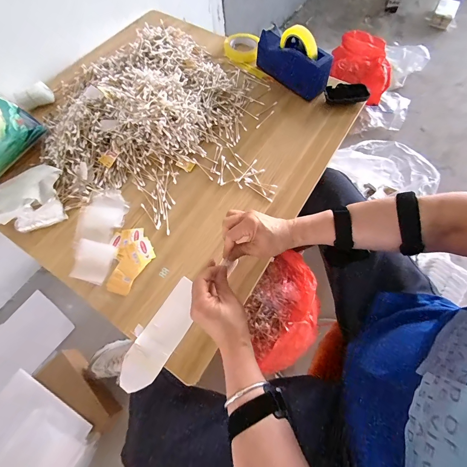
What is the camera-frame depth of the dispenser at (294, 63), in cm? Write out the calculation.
Opposite edges: (261, 33), (328, 80)
Actual size parallel to the image plane ≈ 22.6 cm
Size in pixels = √((328 − 261)² + (80 − 33)²) = 82 px
Focal length ≈ 260 px
Depth = focal length × actual size / size in pixels = 260 × 22.6 / 82 = 71.7 cm
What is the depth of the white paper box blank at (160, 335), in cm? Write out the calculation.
Opposite edges: (192, 282), (120, 387)
Actual size parallel to the image plane ≈ 23.1 cm
Size in pixels = √((192 − 120)² + (387 − 282)²) = 127 px
Depth = focal length × actual size / size in pixels = 260 × 23.1 / 127 = 47.3 cm
